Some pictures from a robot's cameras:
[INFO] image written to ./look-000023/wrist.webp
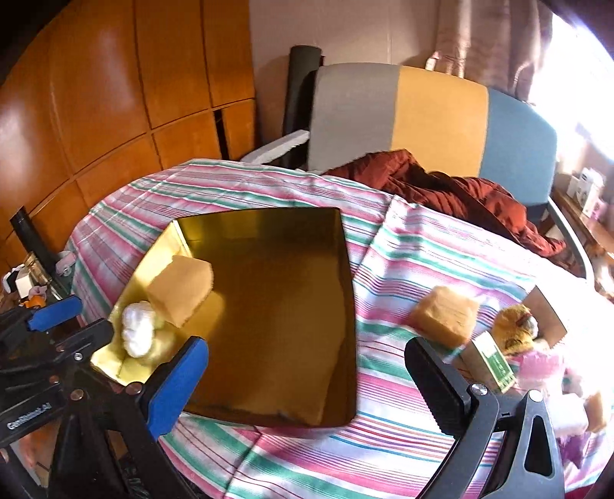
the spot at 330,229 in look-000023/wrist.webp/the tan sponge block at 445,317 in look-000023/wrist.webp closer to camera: The tan sponge block at 445,317 in look-000023/wrist.webp.
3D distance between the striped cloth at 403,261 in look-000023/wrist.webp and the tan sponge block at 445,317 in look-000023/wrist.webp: 12 cm.
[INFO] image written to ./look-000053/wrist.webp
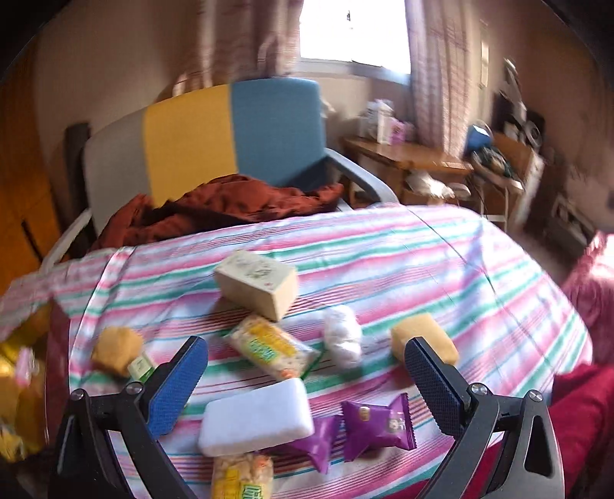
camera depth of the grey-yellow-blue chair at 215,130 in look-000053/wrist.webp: 77 cm.
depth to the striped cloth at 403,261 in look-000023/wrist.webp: 32 cm.
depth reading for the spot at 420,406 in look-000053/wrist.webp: 19 cm.
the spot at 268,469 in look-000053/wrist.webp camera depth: 14 cm.
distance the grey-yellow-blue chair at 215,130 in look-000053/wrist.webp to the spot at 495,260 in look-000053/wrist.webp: 100 cm.
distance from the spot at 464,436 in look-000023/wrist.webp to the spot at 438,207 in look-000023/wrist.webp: 55 cm.
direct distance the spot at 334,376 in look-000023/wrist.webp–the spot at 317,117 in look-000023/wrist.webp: 106 cm.
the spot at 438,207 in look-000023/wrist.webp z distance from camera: 49 cm.
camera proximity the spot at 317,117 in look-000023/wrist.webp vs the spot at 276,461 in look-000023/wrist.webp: The spot at 276,461 in look-000023/wrist.webp.
